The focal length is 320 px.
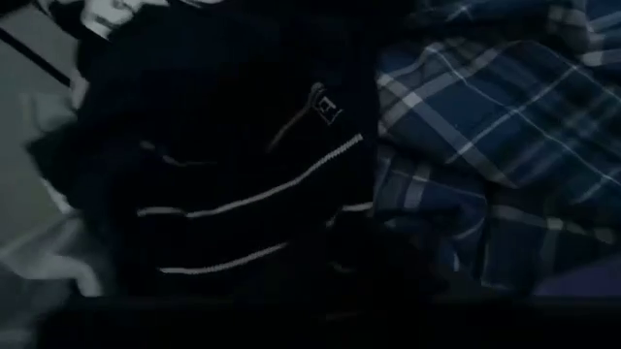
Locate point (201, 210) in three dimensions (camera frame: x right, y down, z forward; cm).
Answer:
(-4.4, 1.4, 12.4)

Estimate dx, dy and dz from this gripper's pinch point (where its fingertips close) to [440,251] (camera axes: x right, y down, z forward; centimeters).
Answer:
(3.6, 0.9, 0.6)

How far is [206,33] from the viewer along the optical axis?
0.15m

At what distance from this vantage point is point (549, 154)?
4.62 inches

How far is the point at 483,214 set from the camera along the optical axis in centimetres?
11.6

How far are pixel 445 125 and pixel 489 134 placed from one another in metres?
0.02

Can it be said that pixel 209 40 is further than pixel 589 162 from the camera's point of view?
Yes

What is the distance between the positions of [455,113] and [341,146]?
0.167 ft

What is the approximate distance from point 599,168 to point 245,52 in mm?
148

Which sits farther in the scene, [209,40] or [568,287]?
[209,40]

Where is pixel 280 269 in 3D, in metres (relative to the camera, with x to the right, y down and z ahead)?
(-0.007, 0.020, 0.067)

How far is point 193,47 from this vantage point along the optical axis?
0.494 ft

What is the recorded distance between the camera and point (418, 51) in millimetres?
146

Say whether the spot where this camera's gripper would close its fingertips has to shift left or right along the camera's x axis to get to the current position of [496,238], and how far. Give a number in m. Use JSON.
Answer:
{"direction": "right", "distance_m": 0.060}

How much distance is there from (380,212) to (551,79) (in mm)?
94

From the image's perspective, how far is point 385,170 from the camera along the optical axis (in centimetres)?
12.7

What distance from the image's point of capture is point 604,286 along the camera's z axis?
0.11 metres

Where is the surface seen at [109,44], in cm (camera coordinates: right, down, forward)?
(-11.3, -7.3, 17.1)

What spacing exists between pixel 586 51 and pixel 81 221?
9.31 inches

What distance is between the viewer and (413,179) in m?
0.12

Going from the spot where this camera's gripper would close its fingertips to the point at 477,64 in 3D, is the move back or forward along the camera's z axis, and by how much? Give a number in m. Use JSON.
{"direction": "forward", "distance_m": 0.029}

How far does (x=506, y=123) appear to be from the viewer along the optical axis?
12.4 cm

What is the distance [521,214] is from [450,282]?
83 mm

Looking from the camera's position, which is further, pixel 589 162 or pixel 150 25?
pixel 150 25

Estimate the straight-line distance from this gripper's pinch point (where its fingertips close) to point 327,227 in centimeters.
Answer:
0.6
